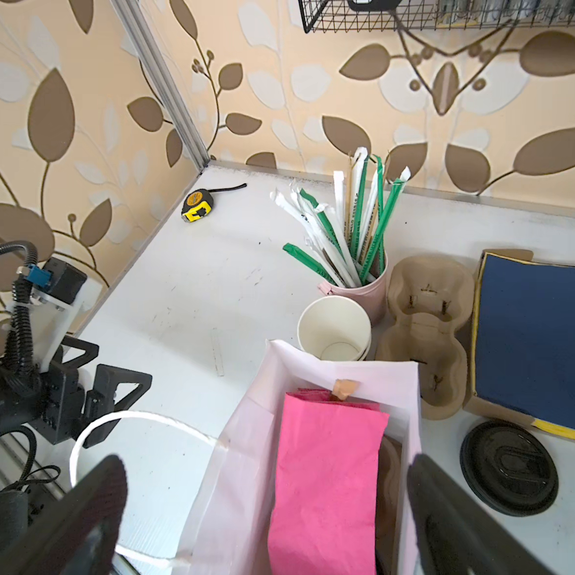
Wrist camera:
**With 6.7 in more along my pointing direction, would I still be short of the bright pink napkin at x=321, y=533?**
no

**the black lid at x=507, y=464 less than 8 in from the end effector fingertips**
no

**Does the bright pink napkin at x=321, y=533 lie on the left-hand or right-hand side of the gripper?**
right

**Where is the bright pink napkin at x=321, y=533 vertically relative to where my hand is pointing, in the wrist camera image? Roughly is fine.**
down: 8 in

